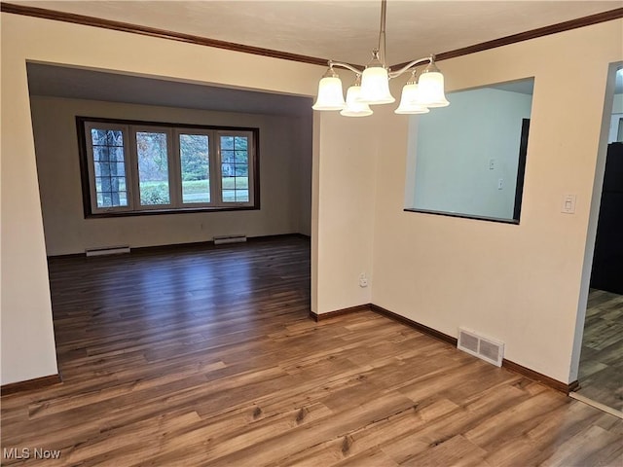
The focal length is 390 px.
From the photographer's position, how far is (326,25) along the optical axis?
2.46 m

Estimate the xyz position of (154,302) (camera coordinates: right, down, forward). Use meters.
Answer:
(-1.69, 0.74, 4.23)

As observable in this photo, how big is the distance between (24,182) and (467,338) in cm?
326

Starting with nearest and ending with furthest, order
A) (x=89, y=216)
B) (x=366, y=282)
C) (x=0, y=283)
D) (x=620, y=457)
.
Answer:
(x=620, y=457) < (x=0, y=283) < (x=366, y=282) < (x=89, y=216)

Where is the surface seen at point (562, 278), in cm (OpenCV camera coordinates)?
(161, 29, 253)

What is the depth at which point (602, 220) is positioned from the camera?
455 cm

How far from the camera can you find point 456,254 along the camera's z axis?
3.18 m

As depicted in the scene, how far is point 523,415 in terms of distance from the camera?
2334mm

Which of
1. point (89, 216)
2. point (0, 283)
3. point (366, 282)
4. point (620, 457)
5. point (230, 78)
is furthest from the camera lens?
point (89, 216)

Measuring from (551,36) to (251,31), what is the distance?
189 centimetres

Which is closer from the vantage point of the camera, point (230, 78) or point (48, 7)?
point (48, 7)

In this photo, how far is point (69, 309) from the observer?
13.1 ft

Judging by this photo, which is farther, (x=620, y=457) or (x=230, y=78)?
(x=230, y=78)

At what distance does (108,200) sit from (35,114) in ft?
5.09

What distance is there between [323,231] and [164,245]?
14.0ft

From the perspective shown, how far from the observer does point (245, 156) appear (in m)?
7.55

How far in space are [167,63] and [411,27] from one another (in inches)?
63.9

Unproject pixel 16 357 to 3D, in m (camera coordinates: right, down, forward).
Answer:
(-1.86, 0.78, 2.49)

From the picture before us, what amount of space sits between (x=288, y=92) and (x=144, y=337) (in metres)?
2.39

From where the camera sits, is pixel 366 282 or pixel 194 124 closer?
pixel 366 282

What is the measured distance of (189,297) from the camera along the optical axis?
4387mm

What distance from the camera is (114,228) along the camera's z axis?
645cm

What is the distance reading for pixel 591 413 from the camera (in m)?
2.35
